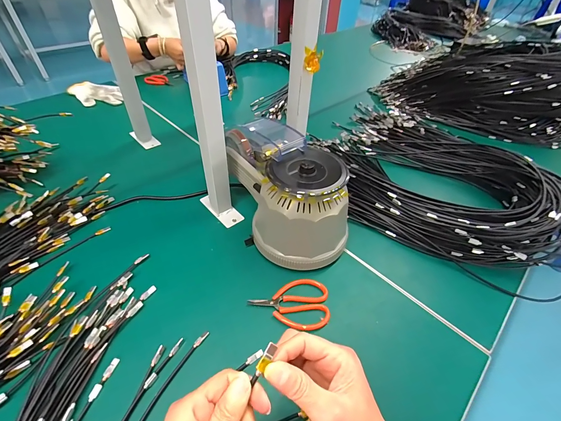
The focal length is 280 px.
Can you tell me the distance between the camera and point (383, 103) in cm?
94.4

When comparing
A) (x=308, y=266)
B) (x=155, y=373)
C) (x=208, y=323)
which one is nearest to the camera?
(x=155, y=373)

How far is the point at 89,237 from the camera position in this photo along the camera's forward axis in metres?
0.49

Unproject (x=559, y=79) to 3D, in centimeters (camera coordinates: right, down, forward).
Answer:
(71.8, -33.7, 72.6)

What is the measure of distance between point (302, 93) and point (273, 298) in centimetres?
35.2

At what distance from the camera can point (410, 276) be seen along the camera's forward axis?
1.501 feet

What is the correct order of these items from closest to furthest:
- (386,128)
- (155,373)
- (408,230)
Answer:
(155,373), (408,230), (386,128)

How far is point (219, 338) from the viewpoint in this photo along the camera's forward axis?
1.286 ft

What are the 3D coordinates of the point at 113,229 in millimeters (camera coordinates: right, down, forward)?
(-299, 35, 505)

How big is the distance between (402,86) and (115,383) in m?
1.03

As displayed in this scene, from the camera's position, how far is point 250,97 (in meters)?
0.95

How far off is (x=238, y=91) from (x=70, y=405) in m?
0.92

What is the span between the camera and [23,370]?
342 mm

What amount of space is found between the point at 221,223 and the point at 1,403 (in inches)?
13.65

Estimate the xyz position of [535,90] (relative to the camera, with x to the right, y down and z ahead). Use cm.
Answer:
(67.1, -31.6, 74.4)

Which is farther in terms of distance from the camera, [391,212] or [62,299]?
[391,212]

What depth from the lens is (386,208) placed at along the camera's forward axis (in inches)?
20.22

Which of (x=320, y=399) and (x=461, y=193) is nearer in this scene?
(x=320, y=399)

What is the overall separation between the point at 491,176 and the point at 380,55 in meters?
1.02

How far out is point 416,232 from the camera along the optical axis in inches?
19.25

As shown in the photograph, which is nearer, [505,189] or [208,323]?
[208,323]

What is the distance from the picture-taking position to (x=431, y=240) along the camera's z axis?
47.9cm

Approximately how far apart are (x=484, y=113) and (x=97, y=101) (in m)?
1.16
